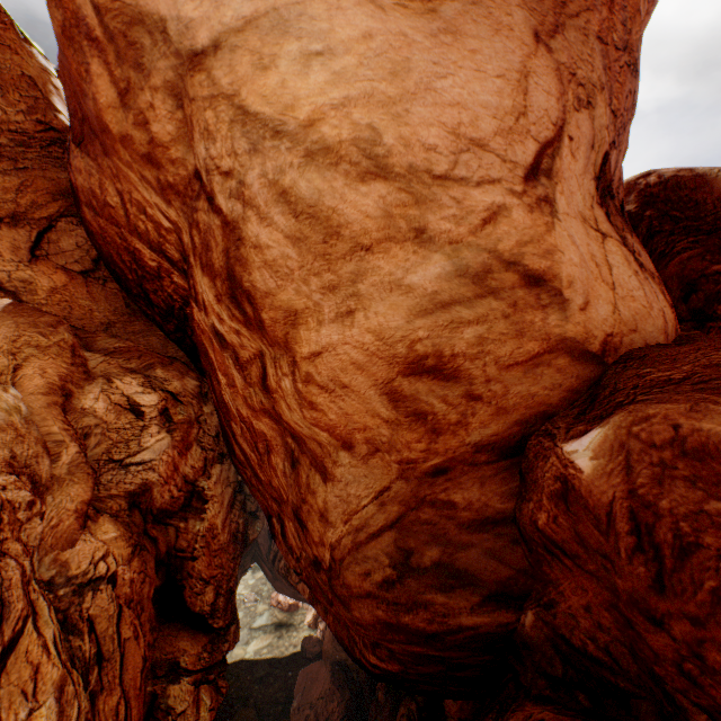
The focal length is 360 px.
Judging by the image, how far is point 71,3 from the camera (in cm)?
797

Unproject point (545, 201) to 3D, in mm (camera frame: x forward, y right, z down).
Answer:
(7824, 4022, -3460)

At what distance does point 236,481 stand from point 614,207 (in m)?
16.5

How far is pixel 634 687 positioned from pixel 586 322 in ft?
23.8

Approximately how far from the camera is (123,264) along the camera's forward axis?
46.8ft

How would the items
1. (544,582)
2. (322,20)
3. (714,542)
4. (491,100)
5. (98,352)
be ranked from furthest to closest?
(98,352) → (544,582) → (491,100) → (322,20) → (714,542)

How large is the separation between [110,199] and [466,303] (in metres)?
12.4

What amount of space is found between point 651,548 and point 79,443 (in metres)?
12.4

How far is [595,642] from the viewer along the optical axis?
7.34m

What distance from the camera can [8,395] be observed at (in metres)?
8.58

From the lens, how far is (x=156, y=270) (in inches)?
512

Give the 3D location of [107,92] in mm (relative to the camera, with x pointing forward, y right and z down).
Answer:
(8883, -6232, -6593)

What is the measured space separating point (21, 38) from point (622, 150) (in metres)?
23.9

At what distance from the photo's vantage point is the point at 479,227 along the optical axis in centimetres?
714

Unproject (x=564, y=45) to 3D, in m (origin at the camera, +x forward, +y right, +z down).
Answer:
(8.52, 4.83, -7.44)

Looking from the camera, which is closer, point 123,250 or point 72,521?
point 72,521

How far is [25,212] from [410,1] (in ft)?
49.8

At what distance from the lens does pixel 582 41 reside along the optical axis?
8914mm

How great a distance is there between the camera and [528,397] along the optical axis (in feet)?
25.2

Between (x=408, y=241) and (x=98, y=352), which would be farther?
(x=98, y=352)

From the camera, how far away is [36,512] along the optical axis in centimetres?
781

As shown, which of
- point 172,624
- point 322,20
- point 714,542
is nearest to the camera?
point 714,542

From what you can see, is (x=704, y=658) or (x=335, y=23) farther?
(x=335, y=23)
